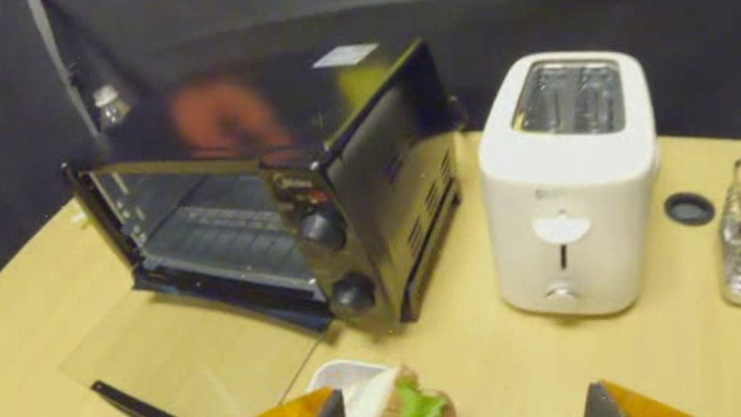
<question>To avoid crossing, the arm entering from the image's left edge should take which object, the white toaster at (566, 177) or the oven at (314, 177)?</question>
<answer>the oven</answer>
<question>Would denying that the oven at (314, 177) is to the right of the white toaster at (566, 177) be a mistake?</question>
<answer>no</answer>
